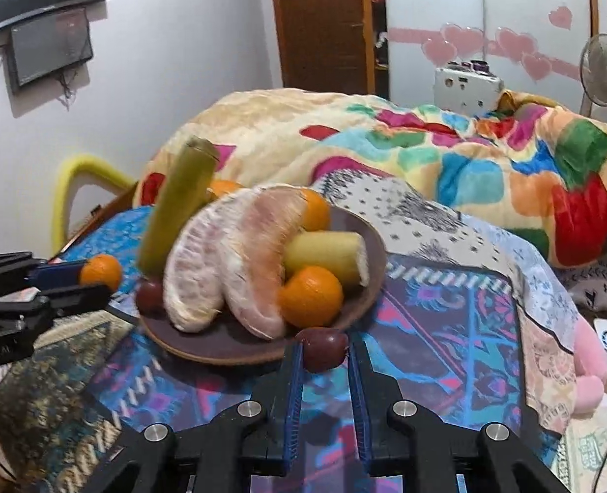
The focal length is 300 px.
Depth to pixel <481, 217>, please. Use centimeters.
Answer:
40.1
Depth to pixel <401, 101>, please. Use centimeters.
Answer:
178.9
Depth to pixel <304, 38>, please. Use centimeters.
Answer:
224.6
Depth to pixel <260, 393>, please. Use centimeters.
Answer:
8.6
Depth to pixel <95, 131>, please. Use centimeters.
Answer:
110.7
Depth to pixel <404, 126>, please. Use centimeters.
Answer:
79.5
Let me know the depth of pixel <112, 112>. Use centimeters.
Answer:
117.5
